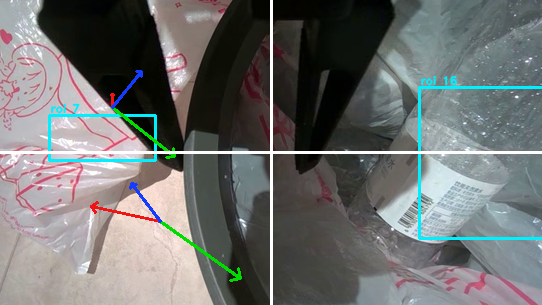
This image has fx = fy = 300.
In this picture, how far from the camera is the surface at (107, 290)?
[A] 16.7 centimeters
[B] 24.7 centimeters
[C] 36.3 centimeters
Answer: C
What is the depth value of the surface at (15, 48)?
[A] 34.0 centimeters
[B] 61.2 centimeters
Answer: A
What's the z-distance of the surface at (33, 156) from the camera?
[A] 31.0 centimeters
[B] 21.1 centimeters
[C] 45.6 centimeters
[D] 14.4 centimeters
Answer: A
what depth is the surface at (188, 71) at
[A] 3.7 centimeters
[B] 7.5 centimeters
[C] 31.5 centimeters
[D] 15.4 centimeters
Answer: C
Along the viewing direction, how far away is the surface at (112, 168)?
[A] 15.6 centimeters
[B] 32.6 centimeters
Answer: B
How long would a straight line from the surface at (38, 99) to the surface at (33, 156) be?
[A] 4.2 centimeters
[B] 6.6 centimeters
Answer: B
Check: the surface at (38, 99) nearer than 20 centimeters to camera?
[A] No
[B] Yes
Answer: A
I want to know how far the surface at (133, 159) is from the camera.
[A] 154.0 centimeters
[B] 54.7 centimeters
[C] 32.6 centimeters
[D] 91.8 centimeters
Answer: C
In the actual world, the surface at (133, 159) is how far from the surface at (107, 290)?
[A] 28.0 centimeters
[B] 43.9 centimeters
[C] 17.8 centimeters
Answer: C
